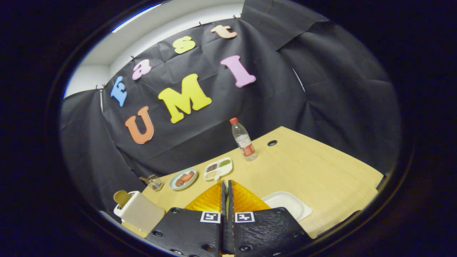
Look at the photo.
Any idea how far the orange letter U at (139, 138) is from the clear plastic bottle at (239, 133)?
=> about 35 inches
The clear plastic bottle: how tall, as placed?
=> about 9 inches
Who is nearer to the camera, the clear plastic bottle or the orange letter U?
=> the clear plastic bottle
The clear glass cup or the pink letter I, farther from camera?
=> the pink letter I
